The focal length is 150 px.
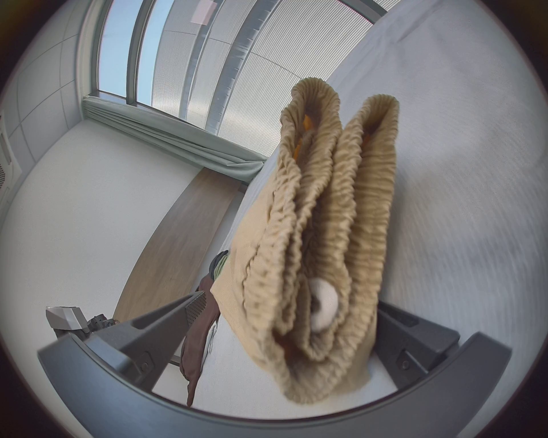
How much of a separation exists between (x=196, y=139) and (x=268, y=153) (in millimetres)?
603

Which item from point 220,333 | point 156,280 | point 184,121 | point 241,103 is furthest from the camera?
point 184,121

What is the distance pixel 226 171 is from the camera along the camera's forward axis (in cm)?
116.6

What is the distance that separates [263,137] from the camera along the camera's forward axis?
105.2 cm

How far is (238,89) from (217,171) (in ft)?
2.159

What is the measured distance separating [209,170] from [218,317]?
4.125 feet

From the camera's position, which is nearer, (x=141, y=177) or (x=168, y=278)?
(x=168, y=278)

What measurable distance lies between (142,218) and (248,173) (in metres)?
0.889

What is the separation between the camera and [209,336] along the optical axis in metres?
0.293

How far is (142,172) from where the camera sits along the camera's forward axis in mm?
999

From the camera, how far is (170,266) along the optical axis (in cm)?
79.2

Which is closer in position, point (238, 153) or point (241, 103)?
point (241, 103)

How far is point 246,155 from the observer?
1.138m

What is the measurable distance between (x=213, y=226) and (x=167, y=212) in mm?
361

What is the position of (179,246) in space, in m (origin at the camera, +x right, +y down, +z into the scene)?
(-0.622, 0.178, 0.878)

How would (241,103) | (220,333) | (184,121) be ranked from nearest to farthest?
(220,333) < (241,103) < (184,121)

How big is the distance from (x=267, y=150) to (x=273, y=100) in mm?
393

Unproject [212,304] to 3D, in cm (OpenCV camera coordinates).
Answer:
(-17.1, 23.9, 36.6)

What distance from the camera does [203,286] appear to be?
464mm

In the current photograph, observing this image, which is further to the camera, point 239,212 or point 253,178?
point 253,178

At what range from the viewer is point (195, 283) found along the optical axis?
0.812 metres

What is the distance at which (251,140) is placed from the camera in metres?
1.096

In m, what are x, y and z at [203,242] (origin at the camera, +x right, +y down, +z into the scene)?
(-0.485, 0.161, 0.962)
